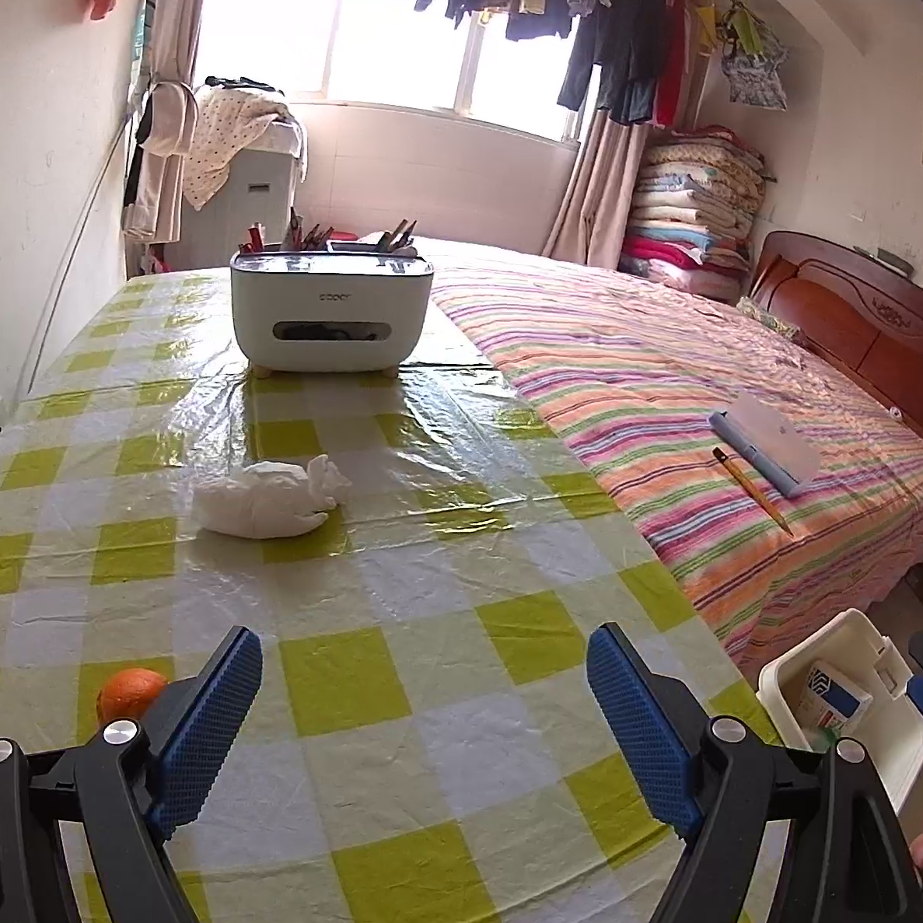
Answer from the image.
What's the actual width across the crumpled white tissue located at (263,506)? Reply in plain English. Looks like 47 mm.
Where in the image can you see the white desk organizer? (331,310)
Give a pixel on a yellow-check tablecloth, and its distance along the optical axis in mm. (420,590), 278 mm
